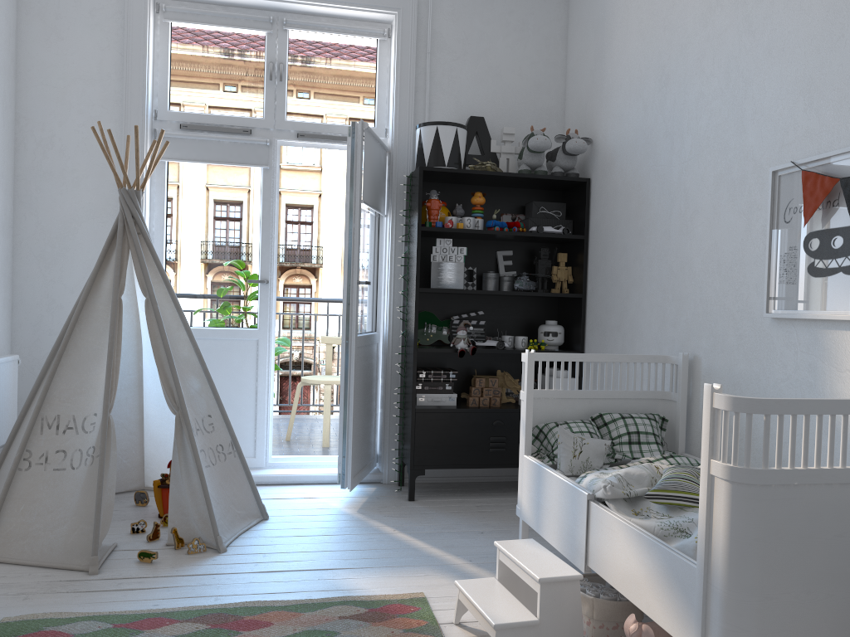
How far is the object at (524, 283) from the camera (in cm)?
393.7
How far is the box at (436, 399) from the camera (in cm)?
389.4
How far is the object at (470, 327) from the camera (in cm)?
400.1
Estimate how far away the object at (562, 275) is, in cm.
396.8
